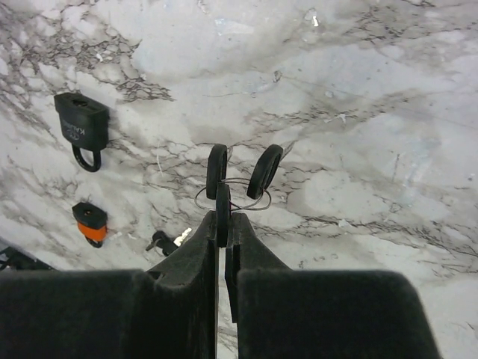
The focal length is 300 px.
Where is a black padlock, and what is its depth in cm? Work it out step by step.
Pixel: (81, 123)
Edge pixels: (77, 93), (98, 170)
Size in the image = sqrt((98 - 77)^2 + (170 - 93)^2) = 80 px
Real size ≈ 8.8 cm
Depth = focal length * real size / size in the image = 300 * 8.8 / 80 = 33.0 cm
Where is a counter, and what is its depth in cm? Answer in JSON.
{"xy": [388, 112], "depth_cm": 20.1}
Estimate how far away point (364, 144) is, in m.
0.217
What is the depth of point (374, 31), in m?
0.186
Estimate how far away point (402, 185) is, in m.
0.218
